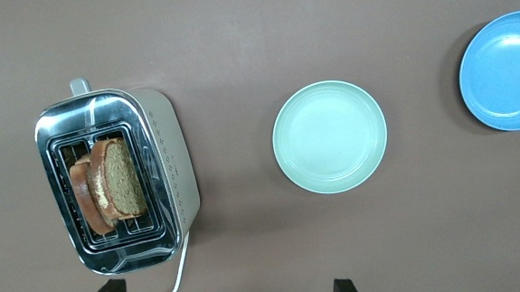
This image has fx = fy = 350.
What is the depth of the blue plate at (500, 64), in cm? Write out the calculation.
Real span ≈ 18.7 cm
Edges: (499, 17), (499, 128)
Apparent span = 128 − 17 = 111 px
Distance from the camera = focal length × real span ÷ apparent span = 350 × 18.7 ÷ 111 = 59.0 cm
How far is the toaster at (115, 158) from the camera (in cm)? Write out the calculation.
Real span ≈ 24.6 cm
Edges: (92, 90), (152, 265)
Apparent span = √((152 − 92)² + (265 − 90)²) = 185 px
Distance from the camera = focal length × real span ÷ apparent span = 350 × 24.6 ÷ 185 = 46.5 cm
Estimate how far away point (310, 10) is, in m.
0.594
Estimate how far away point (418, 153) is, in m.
0.637
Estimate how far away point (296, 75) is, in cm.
61.4
